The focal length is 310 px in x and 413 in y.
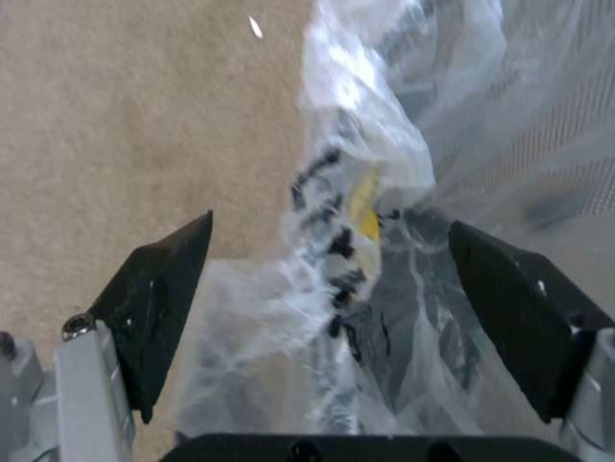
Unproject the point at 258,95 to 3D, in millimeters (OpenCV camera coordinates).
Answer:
(-67, -142, 426)

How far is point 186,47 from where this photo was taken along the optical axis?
1.426ft

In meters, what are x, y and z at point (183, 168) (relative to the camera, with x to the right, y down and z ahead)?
(-0.162, -0.064, 0.406)

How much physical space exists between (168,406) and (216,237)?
0.512ft

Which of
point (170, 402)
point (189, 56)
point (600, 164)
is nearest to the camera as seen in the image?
point (600, 164)

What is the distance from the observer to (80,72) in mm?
426

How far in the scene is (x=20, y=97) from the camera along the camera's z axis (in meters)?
0.422

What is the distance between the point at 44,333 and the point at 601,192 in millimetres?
552

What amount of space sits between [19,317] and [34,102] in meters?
0.217

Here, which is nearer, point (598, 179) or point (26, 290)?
point (598, 179)

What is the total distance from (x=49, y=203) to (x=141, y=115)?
0.143 meters

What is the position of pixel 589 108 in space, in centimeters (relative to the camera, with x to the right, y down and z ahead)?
(18.5, -6.1, 20.1)

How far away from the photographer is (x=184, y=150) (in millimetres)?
410

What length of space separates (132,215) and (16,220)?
153 mm

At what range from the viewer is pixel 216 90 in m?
0.426

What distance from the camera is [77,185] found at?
39.9cm

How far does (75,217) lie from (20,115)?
14.5 centimetres

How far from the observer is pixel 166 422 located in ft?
1.145

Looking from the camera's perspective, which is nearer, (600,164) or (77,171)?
(600,164)

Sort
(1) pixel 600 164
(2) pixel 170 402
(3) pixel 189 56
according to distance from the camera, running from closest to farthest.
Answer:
(1) pixel 600 164
(2) pixel 170 402
(3) pixel 189 56

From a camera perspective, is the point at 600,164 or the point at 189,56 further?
the point at 189,56

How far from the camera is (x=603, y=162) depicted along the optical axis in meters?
0.206

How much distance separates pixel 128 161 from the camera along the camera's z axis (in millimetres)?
405
